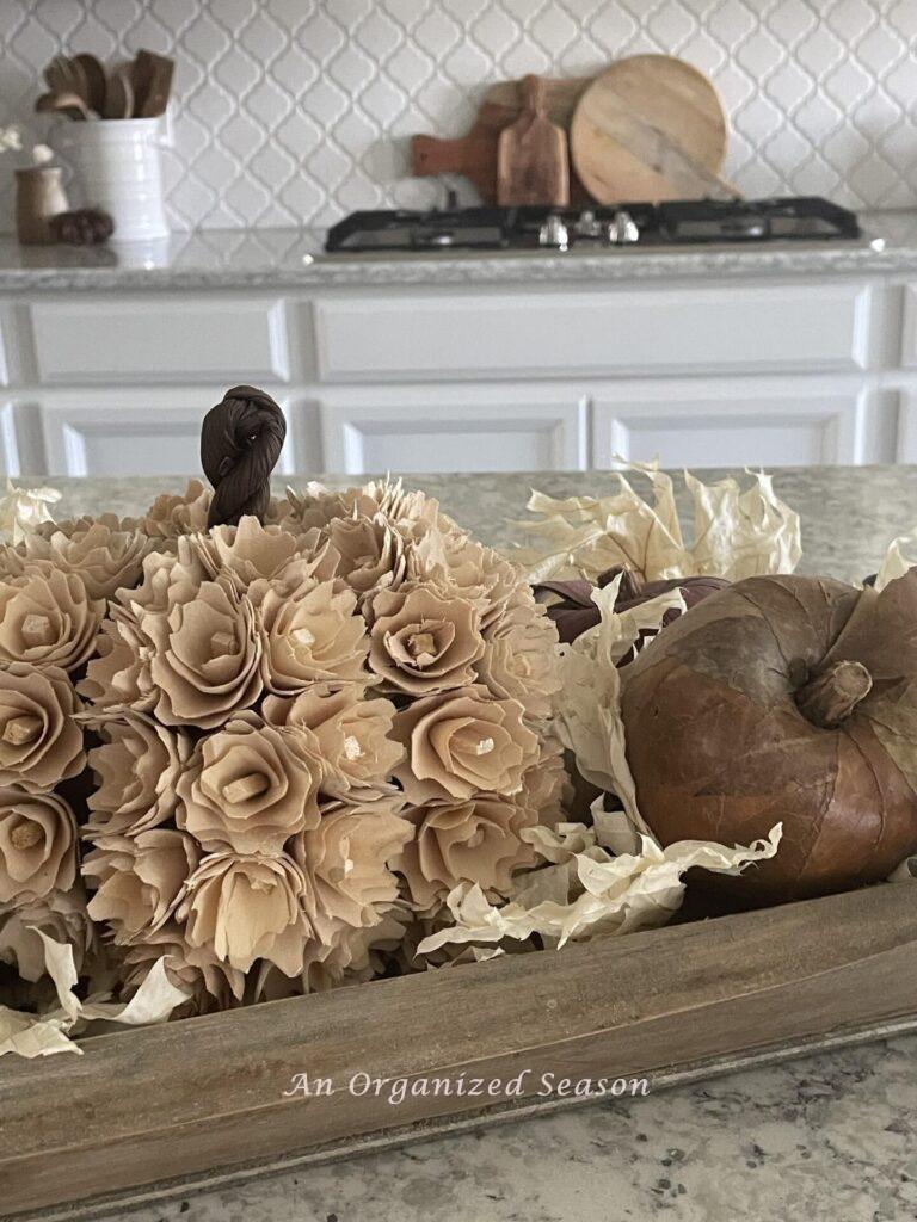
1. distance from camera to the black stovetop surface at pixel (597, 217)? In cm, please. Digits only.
340.7
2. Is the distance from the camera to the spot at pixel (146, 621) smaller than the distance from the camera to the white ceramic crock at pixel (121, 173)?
Yes.
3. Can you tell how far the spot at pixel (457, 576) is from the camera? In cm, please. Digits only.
162.1
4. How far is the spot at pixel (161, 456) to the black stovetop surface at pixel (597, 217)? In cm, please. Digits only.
82.9
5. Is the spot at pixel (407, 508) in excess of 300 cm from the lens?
No.
